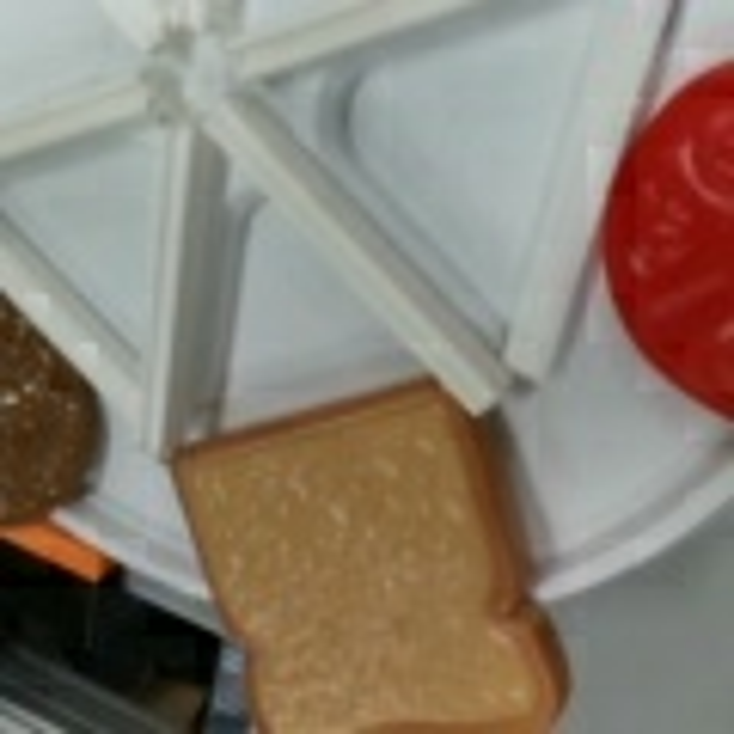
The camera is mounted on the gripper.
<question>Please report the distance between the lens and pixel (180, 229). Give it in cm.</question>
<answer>19.5 cm</answer>
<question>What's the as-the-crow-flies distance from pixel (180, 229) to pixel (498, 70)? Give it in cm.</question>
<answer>7.2 cm</answer>
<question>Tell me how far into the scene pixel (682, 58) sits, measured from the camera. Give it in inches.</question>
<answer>6.5 in</answer>
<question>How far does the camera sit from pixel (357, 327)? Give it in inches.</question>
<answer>8.3 in</answer>
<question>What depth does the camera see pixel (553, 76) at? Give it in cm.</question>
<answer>17.3 cm</answer>
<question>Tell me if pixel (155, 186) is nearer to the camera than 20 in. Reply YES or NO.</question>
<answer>YES</answer>
